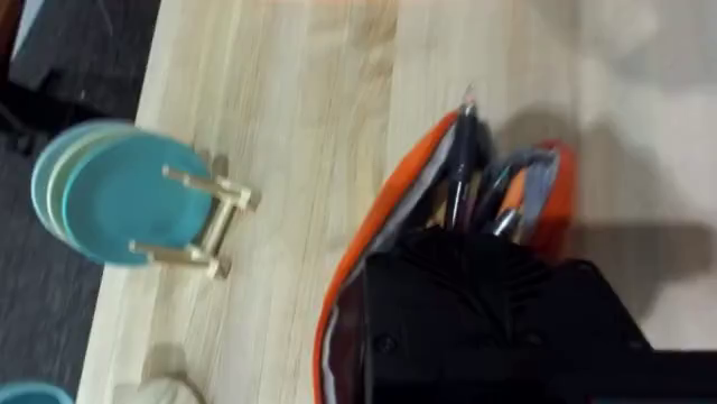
point x=710, y=93 z distance from camera: 24.2cm
depth at the small wooden rack at x=211, y=220: 37.7cm
point x=651, y=296 depth estimate: 23.2cm
the black pen at x=459, y=163 z-depth: 20.5cm
point x=709, y=273 range from camera: 22.3cm
farther item, point x=105, y=94 vs point x=295, y=238: point x=105, y=94
camera proximity point x=87, y=300 vs point x=157, y=52: point x=157, y=52
